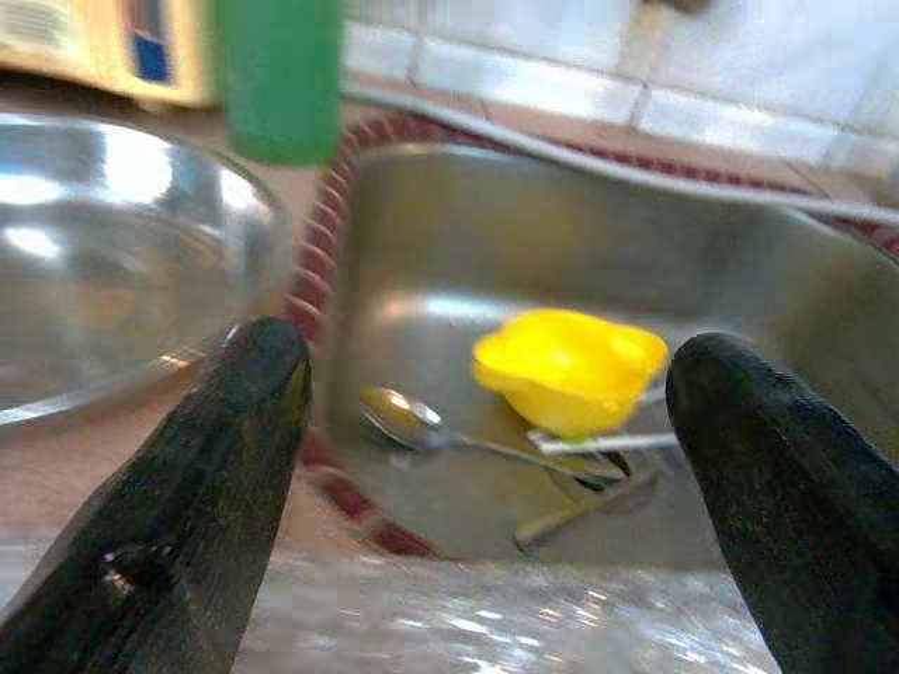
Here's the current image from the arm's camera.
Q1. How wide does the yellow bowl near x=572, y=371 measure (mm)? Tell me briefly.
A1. To grasp the yellow bowl near x=572, y=371, the gripper must open about 116mm.

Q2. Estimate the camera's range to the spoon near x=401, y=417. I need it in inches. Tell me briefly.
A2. Measured from the camera, the spoon near x=401, y=417 is 14.2in away.

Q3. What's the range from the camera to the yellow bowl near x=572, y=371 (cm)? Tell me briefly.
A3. Measured from the camera, the yellow bowl near x=572, y=371 is 40.8cm away.

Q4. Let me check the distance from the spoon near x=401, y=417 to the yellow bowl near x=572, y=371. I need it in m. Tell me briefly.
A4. Between the spoon near x=401, y=417 and the yellow bowl near x=572, y=371, the distance is 0.131m.

